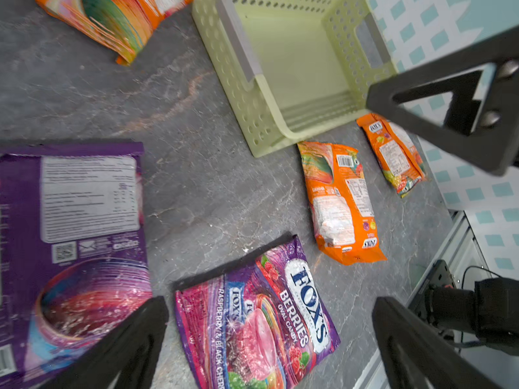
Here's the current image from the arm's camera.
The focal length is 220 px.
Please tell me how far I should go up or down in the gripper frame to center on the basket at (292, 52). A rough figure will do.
up 114 millimetres
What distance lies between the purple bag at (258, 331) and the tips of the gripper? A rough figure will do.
135 millimetres
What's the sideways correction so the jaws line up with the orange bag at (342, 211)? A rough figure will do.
right 104 millimetres
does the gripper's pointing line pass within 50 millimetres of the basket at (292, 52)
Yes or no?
no
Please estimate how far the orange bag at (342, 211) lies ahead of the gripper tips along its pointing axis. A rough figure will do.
191 millimetres
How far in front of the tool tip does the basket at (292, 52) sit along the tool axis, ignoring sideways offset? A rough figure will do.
356 millimetres
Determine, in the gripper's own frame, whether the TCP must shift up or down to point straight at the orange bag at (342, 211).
down
